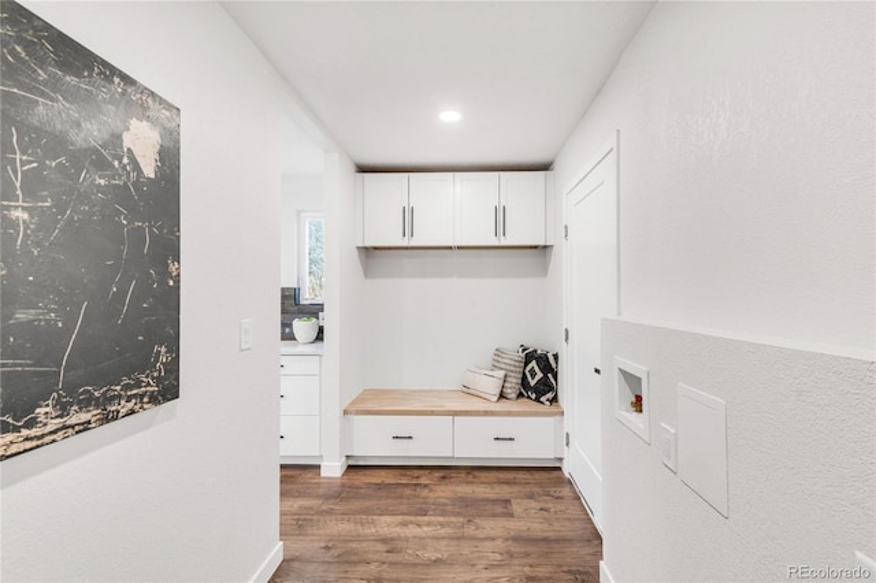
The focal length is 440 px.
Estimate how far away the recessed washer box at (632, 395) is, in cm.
170.5
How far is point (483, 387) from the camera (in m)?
3.725
